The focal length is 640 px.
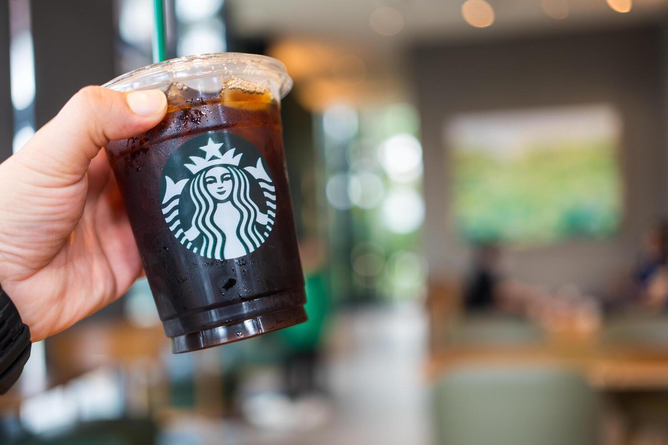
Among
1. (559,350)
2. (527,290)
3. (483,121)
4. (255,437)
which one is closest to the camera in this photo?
(559,350)

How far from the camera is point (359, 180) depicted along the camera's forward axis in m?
12.9

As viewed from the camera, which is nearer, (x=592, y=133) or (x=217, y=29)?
(x=217, y=29)

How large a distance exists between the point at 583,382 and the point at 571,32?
18.4 feet

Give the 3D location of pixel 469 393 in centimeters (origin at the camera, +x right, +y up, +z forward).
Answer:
(46, -58, 218)

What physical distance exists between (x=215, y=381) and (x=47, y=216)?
14.6 feet

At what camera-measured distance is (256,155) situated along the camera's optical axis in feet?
2.17

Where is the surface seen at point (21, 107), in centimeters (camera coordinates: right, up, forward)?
(-119, 44, 244)

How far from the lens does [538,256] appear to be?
693 cm

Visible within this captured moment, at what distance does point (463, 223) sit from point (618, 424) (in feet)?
10.4

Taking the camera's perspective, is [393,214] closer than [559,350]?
No

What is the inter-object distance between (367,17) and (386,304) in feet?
26.4

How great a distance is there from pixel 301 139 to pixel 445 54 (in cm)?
191

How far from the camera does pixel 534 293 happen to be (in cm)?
573

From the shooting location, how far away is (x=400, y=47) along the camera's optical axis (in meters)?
7.62

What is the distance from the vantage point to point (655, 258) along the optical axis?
4969 mm

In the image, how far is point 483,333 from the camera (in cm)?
375

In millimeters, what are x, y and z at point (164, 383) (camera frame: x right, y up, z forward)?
(-1264, -1196, 4789)

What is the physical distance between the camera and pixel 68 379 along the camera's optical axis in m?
2.83

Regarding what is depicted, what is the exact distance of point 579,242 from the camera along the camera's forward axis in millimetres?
6859

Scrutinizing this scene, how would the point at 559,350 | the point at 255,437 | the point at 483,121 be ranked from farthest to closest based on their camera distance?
the point at 483,121 > the point at 255,437 > the point at 559,350

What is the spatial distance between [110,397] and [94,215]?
400 centimetres
